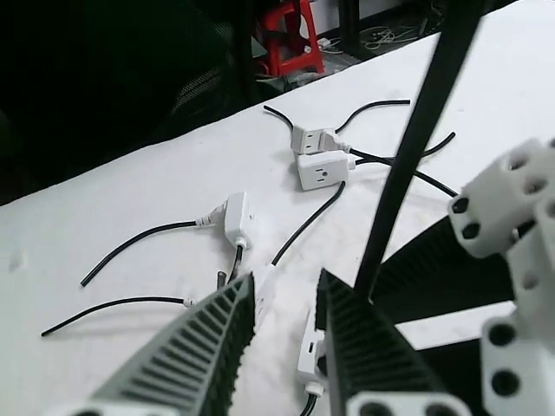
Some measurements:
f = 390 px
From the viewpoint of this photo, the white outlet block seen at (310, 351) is 10 in away.
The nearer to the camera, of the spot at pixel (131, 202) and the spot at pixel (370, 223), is the spot at pixel (370, 223).
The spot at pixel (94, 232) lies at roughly 14 in from the camera.
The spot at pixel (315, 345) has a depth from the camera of 10 in.
